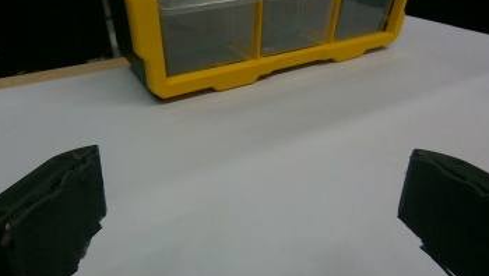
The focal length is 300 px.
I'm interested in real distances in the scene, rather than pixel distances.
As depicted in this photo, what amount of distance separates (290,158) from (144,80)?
190 millimetres

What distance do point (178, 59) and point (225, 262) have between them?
0.225 m

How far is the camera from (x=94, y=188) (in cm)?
8.3

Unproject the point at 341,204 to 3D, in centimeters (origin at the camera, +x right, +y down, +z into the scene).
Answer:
(6.9, 4.8, 22.1)

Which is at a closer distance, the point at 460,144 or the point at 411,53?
the point at 460,144

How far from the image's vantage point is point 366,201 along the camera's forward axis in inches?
8.87

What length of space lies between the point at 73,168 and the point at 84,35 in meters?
1.592

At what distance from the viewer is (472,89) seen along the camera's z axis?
384 mm

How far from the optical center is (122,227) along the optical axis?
19.4 centimetres

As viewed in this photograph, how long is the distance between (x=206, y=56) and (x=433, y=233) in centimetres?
29.8

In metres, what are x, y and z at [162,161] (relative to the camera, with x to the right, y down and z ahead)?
(-0.069, 0.019, 0.252)

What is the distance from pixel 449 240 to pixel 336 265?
116mm

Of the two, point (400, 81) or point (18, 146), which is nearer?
point (18, 146)

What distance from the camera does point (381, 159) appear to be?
0.267 m

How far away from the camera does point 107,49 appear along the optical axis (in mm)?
1502

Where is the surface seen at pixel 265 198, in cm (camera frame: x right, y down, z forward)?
(1.5, 4.5, 22.3)

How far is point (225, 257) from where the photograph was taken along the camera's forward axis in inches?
7.15

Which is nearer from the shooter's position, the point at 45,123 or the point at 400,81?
the point at 45,123

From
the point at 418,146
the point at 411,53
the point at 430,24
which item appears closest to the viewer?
the point at 418,146

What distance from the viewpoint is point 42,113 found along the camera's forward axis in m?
0.306

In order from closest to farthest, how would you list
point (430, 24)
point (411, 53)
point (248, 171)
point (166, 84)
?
point (248, 171) < point (166, 84) < point (411, 53) < point (430, 24)

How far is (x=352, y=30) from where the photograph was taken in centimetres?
44.5

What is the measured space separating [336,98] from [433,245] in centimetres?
28.8
